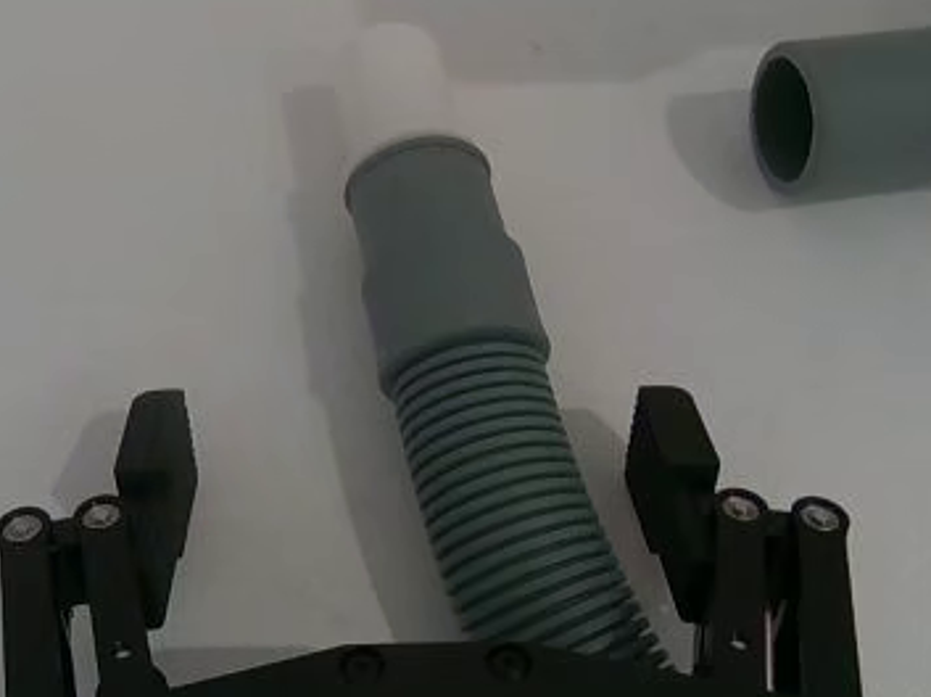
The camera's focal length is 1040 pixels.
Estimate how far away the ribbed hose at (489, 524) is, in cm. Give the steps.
Real span ~ 2.1 cm
Edge pixels: (433, 547), (583, 487)
Span in the image = sqrt((583 - 433)**2 + (547 - 487)**2) = 162 px
Depth = focal length * real span / span in the image = 1040 * 2.1 / 162 = 13.5 cm
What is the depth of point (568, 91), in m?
0.177
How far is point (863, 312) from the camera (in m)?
0.165
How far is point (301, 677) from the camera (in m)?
0.098
